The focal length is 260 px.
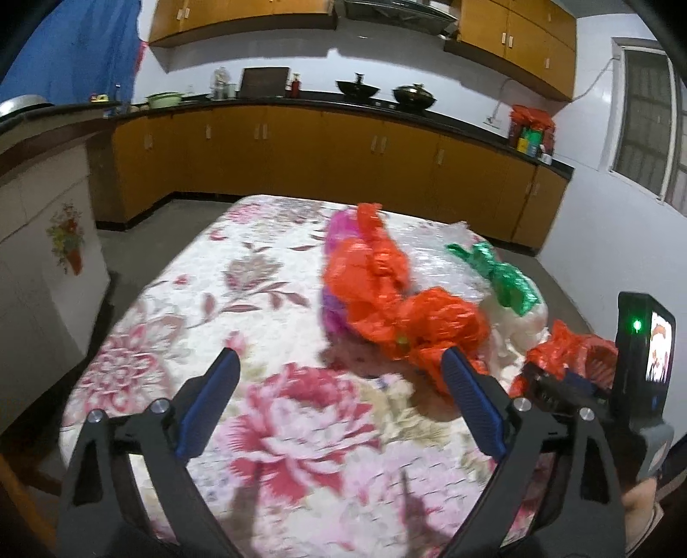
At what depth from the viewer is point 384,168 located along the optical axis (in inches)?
61.88

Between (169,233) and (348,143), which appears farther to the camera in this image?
(348,143)

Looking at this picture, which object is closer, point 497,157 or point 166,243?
point 166,243

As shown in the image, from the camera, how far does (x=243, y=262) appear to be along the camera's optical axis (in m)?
0.337

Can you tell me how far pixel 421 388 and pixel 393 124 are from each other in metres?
1.602

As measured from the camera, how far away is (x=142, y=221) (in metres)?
1.412

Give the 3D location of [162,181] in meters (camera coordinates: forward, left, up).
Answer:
(1.510, 1.319, 0.728)

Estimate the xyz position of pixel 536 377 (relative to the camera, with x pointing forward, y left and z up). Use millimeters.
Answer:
(151, -149, -75)

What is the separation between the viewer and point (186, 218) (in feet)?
4.953

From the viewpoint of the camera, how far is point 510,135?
1.679 m

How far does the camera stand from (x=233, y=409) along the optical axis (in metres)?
0.176

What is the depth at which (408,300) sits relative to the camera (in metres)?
0.210

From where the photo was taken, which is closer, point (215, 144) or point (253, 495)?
point (253, 495)

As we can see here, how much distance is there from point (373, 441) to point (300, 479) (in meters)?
0.062

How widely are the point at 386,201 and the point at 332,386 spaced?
1.646 metres

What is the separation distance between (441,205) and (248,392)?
5.840 ft

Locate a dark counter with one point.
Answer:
(462, 126)

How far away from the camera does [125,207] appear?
3.988 ft
